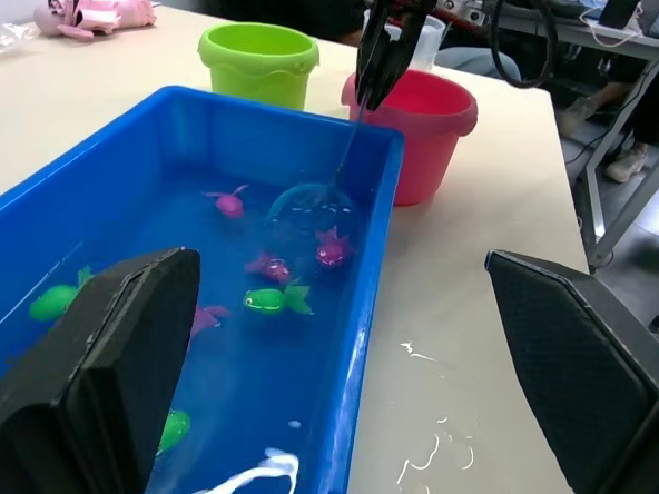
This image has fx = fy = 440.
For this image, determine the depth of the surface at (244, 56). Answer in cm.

~38.7 centimetres

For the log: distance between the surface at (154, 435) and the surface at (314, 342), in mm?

~179 millimetres

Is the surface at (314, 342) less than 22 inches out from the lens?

yes

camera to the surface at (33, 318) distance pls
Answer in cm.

~22.6 centimetres

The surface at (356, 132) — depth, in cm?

~31.9 centimetres

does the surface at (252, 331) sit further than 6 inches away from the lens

yes

